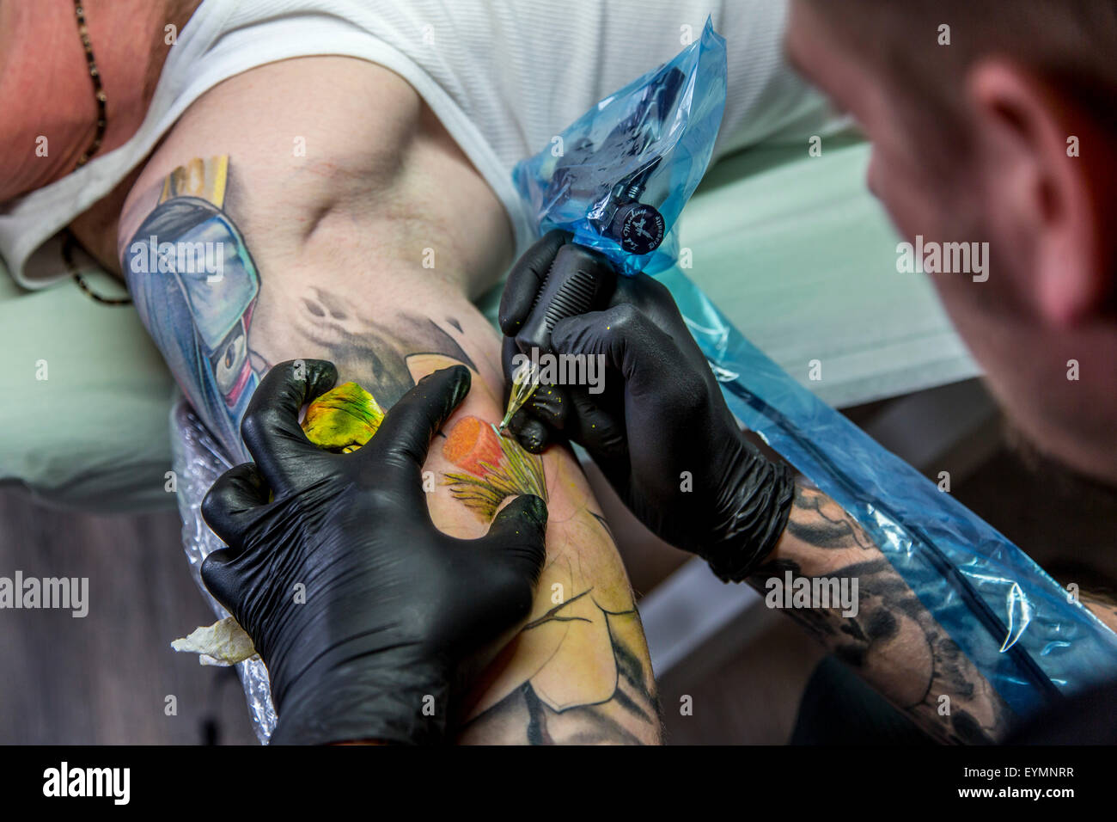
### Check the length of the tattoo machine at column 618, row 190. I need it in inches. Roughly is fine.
6 in.

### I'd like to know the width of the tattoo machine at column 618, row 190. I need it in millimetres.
55 mm.

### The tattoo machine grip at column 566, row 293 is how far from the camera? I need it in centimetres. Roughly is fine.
41 cm.

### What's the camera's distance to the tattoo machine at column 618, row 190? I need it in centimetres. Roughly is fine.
40 cm.

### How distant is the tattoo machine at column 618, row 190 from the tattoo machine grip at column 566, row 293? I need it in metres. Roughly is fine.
0.04 m.

